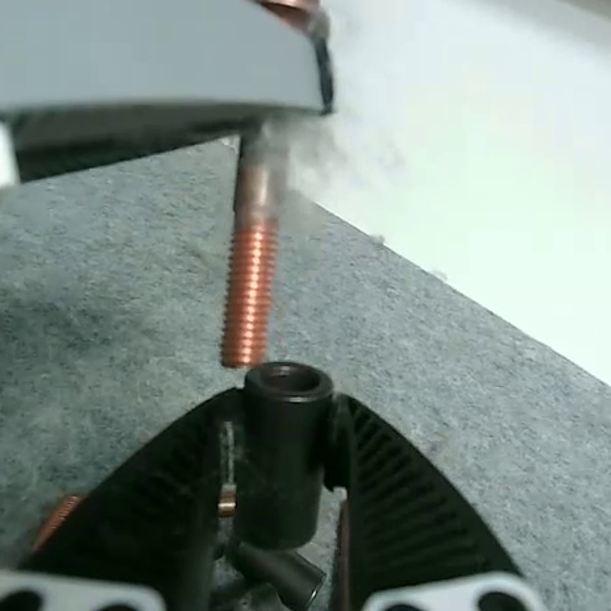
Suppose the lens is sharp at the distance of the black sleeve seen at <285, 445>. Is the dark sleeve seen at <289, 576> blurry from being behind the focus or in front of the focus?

Behind the focus

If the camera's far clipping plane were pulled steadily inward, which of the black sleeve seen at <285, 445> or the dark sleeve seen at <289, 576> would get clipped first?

The dark sleeve

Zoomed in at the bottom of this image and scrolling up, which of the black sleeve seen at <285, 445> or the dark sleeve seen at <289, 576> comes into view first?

The dark sleeve

